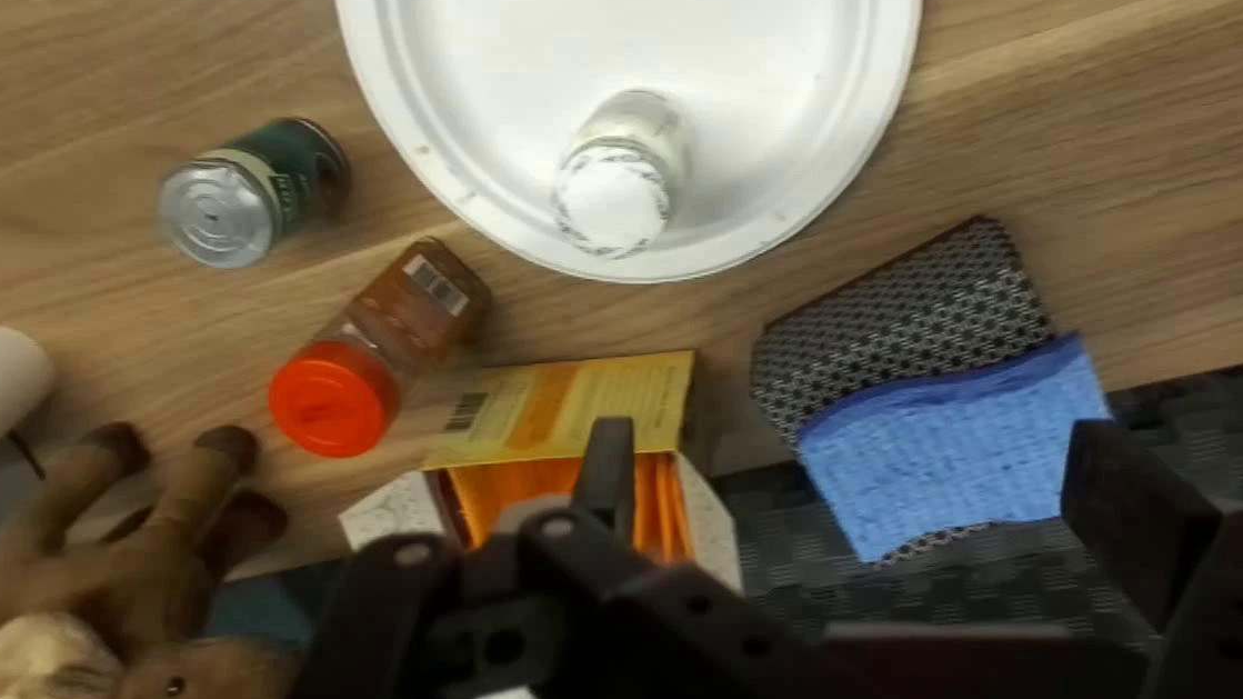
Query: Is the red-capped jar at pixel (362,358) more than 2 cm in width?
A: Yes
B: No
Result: A
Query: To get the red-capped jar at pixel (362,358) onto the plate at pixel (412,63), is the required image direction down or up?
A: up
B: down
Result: A
